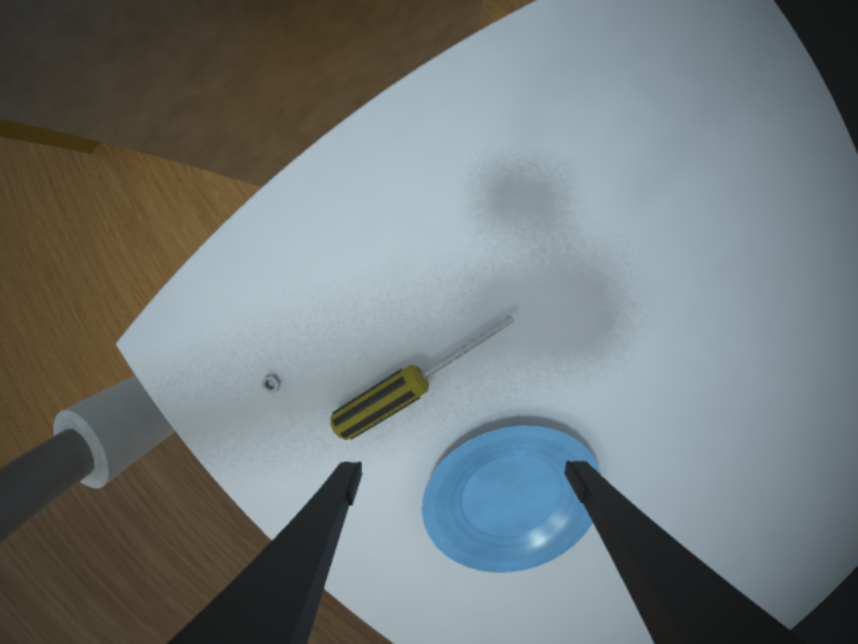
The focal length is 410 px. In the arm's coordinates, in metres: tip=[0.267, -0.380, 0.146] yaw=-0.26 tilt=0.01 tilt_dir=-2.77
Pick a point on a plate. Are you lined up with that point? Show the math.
Plate: at (507, 499)
Where the gripper would land: (450, 340)
Offset right in the image: about 0.049 m
Offset up in the image: about -0.131 m
Image right, in the arm's axes = (cos(yaw), sin(yaw)) = (cos(-0.26), sin(-0.26)) = (0.966, -0.257)
Image up, in the arm's axes = (-sin(yaw), cos(yaw)) = (0.257, 0.966)
Move = offset right * image right + offset up * image up = 0.049 * (0.966, -0.257) + (-0.131) * (0.257, 0.966) = (0.014, -0.139) m
Goal = tip + move = (0.267, -0.380) + (0.014, -0.139) = (0.281, -0.519) m
Length of the move = sqrt(0.014^2 + (-0.139)^2) = 0.140 m
Lined up (within 0.02 m)? 0.140 >= 0.02, so no
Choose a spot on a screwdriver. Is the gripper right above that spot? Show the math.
Screwdriver: at (396, 392)
Where the gripper would land: (450, 340)
Offset right in the image: about -0.037 m
Offset up in the image: about -0.031 m
Image right, in the arm's axes = (cos(yaw), sin(yaw)) = (cos(-0.26), sin(-0.26)) = (0.966, -0.257)
Image up, in the arm's axes = (-sin(yaw), cos(yaw)) = (0.257, 0.966)
Move = offset right * image right + offset up * image up = -0.037 * (0.966, -0.257) + (-0.031) * (0.257, 0.966) = (-0.044, -0.020) m
Goal = tip + move = (0.267, -0.380) + (-0.044, -0.020) = (0.223, -0.400) m
Length of the move = sqrt((-0.044)^2 + (-0.020)^2) = 0.048 m
Lined up (within 0.02 m)? 0.048 >= 0.02, so no
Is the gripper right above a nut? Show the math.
Nut: at (268, 387)
Where the gripper would land: (450, 340)
Offset right in the image: about -0.138 m
Offset up in the image: about -0.038 m
Image right, in the arm's axes = (cos(yaw), sin(yaw)) = (cos(-0.26), sin(-0.26)) = (0.966, -0.257)
Image up, in the arm's axes = (-sin(yaw), cos(yaw)) = (0.257, 0.966)
Move = offset right * image right + offset up * image up = -0.138 * (0.966, -0.257) + (-0.038) * (0.257, 0.966) = (-0.143, -0.001) m
Goal = tip + move = (0.267, -0.380) + (-0.143, -0.001) = (0.124, -0.381) m
Length of the move = sqrt((-0.143)^2 + (-0.001)^2) = 0.143 m
Lined up (within 0.02 m)? 0.143 >= 0.02, so no
